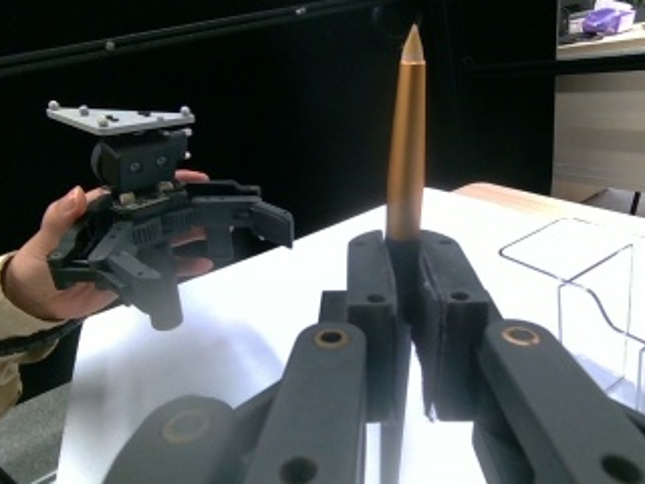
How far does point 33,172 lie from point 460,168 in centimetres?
122.5

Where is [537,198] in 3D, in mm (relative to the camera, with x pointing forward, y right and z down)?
(581, 297, -60)

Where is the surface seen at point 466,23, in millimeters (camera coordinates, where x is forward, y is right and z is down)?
(1363, 463, -702)

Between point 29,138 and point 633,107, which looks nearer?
point 29,138

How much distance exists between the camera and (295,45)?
1251mm

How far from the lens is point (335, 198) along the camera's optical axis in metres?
1.410

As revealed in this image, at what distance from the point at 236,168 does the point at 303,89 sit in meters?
0.304

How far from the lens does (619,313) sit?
23.7cm

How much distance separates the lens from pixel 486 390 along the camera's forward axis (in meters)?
0.073

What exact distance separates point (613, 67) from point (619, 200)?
98.9 centimetres

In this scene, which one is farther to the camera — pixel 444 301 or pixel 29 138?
pixel 29 138

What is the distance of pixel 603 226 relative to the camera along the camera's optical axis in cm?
45.2

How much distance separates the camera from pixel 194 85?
115.5cm

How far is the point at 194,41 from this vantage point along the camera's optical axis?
3.741ft

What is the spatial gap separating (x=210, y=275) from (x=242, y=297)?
0.093 metres

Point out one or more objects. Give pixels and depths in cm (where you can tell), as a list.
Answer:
- clear plastic organiser [641, 303]
- slim pen [408, 132]: 9.0 cm

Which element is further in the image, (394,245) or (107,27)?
(107,27)

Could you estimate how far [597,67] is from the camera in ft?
3.383
